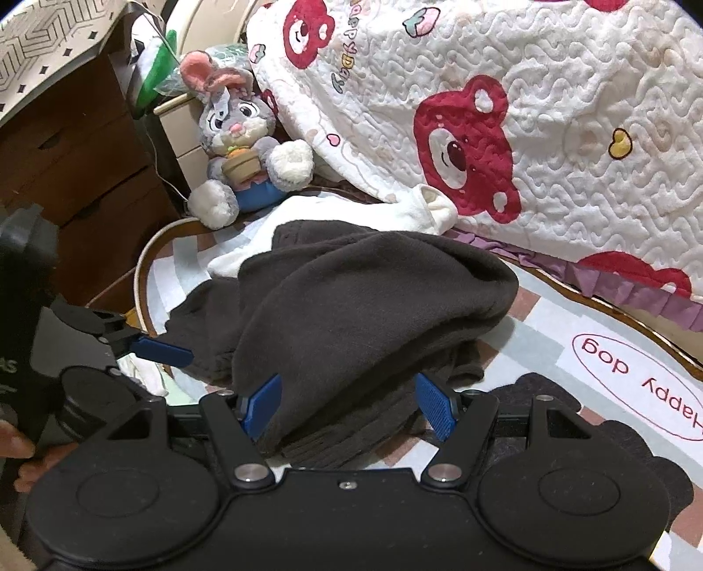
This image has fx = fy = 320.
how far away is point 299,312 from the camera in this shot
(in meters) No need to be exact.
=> 0.34 meters
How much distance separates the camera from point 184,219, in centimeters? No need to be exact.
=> 68 centimeters
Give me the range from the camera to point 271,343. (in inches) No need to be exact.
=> 14 inches
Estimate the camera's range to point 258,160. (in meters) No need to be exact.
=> 0.71 meters
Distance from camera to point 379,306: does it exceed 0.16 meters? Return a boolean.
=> true
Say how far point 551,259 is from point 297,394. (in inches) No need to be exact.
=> 17 inches
